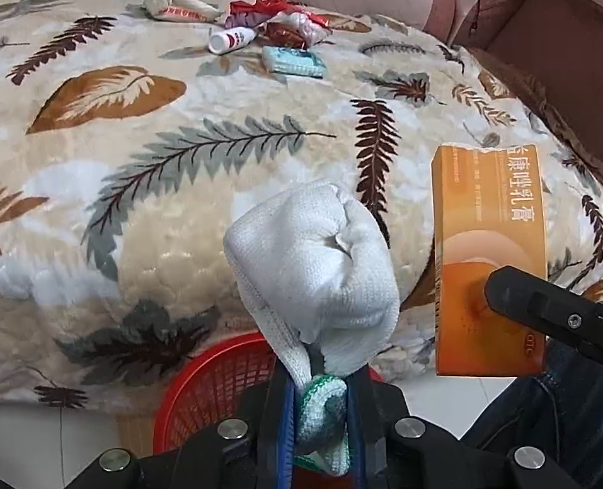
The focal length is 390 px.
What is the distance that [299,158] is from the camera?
32.7cm

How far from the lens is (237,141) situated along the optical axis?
317mm

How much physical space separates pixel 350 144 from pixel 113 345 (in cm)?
28.2

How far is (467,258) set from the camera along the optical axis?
14.9 centimetres

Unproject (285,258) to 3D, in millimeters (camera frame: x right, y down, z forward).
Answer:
(-4, 3, 98)

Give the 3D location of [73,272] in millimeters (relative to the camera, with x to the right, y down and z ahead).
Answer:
(-156, 18, 231)

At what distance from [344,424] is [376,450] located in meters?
0.028

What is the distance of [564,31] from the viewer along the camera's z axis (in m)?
0.701

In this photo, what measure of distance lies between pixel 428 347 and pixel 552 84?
2.508ft

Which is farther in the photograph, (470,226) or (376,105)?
(376,105)

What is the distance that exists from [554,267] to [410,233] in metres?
0.238

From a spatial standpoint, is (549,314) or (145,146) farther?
(145,146)

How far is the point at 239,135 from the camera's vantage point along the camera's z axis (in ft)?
1.062

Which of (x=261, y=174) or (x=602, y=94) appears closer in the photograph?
(x=261, y=174)

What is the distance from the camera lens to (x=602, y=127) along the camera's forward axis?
62.8 centimetres

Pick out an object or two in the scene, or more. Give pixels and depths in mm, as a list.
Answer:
- leaf-print blanket (70,162): 251 mm

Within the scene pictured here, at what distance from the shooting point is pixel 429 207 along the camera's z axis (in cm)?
35.2

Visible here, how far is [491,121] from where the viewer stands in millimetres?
565
